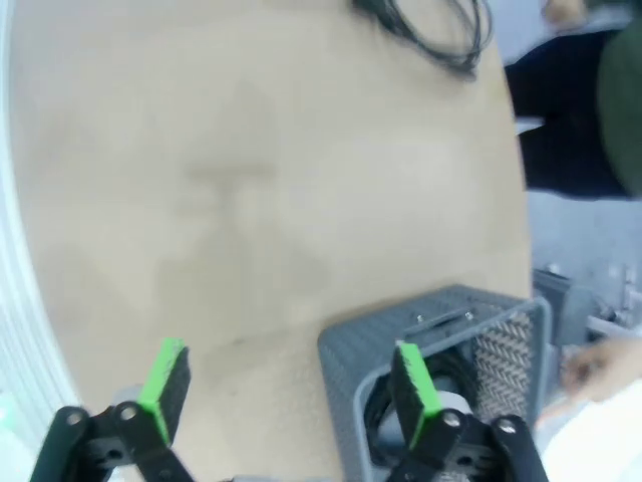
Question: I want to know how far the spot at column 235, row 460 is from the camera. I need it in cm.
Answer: Somewhere near 34.3 cm.

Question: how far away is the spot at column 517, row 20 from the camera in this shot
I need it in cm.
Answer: 107.5 cm.

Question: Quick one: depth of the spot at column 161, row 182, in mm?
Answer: 286 mm.

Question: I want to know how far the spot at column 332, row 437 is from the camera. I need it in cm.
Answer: About 37.0 cm.

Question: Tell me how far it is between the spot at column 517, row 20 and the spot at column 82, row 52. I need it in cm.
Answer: roughly 150.0 cm

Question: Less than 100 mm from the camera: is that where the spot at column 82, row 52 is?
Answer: No.

